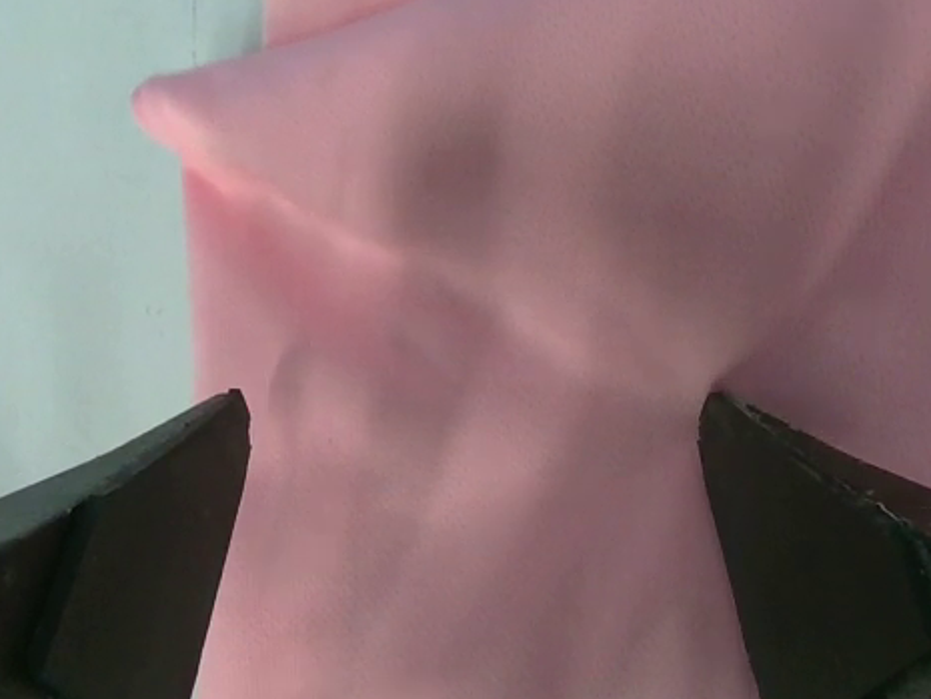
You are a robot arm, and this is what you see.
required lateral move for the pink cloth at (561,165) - Right.
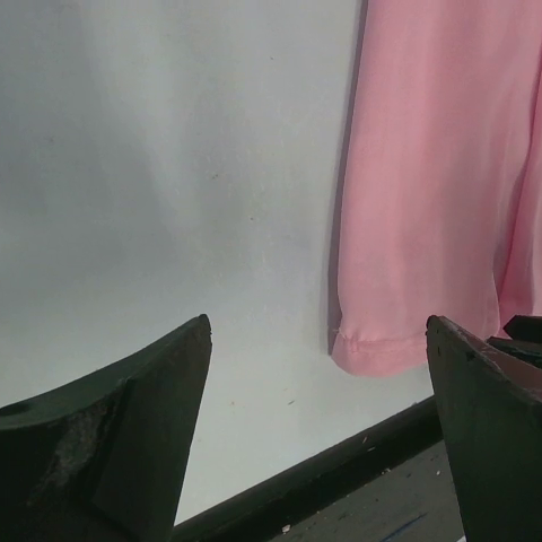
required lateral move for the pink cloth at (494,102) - Right.
